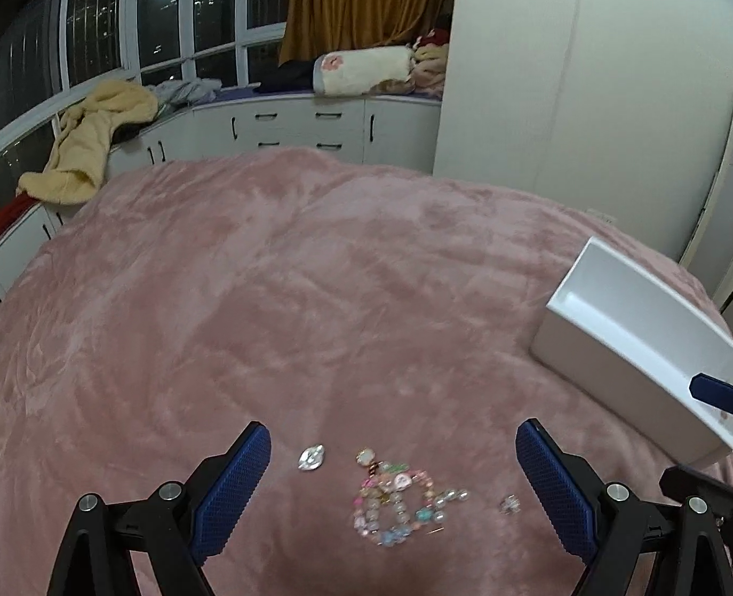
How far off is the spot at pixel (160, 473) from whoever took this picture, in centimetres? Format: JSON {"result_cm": 22.7}
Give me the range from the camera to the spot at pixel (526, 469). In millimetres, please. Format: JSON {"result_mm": 91}
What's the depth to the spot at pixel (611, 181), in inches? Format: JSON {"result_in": 39.0}
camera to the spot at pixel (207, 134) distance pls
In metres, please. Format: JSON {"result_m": 1.611}
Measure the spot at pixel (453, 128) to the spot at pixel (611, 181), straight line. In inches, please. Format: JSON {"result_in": 26.7}
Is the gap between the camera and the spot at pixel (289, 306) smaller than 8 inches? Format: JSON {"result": false}
